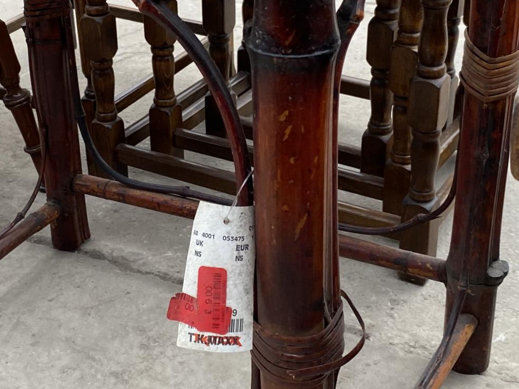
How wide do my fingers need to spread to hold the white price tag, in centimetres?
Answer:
3.9
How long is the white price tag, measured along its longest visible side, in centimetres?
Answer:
8.6
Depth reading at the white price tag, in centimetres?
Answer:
75.9
